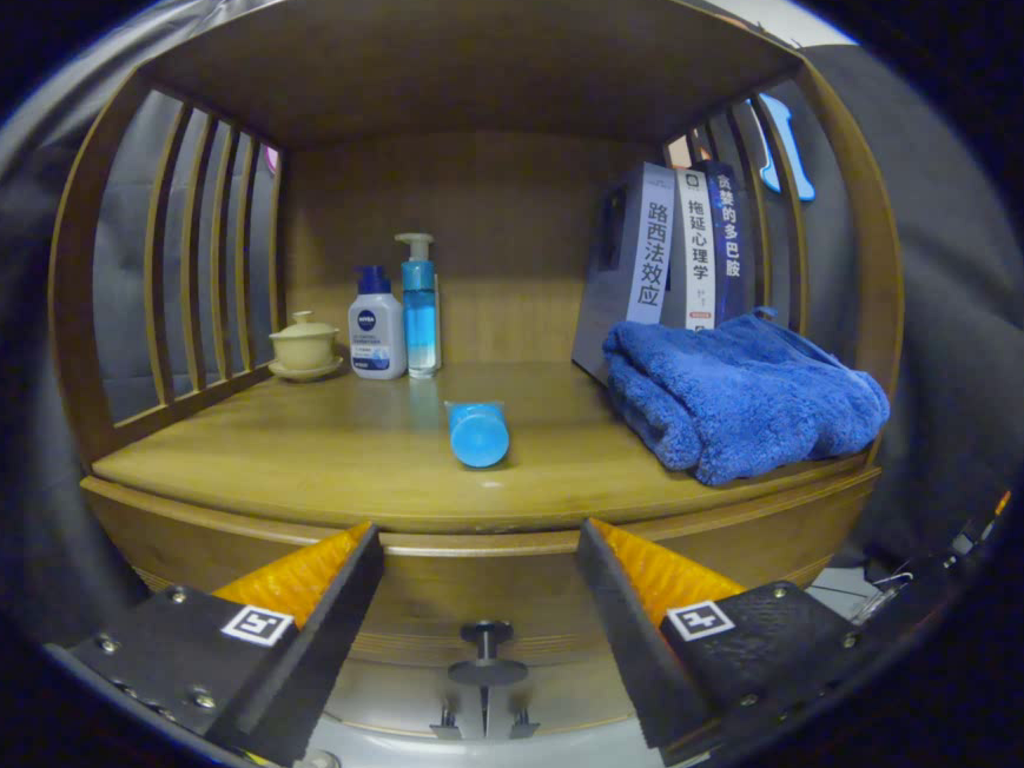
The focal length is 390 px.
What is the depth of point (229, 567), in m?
0.15
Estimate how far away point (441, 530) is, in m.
0.16
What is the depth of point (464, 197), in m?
0.45
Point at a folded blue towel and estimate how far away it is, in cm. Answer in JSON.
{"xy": [740, 398], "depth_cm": 16.4}
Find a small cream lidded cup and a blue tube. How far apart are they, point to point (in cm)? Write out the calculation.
Small cream lidded cup: at (304, 345), depth ≈ 39.8 cm
Blue tube: at (477, 432), depth ≈ 20.3 cm
Gap across the image ≈ 21.6 cm
Depth gap = 39.8 - 20.3 = 19.5 cm
Total distance = √(gap across the image² + depth gap²) = √(21.6² + 19.5²) = 29.1 cm
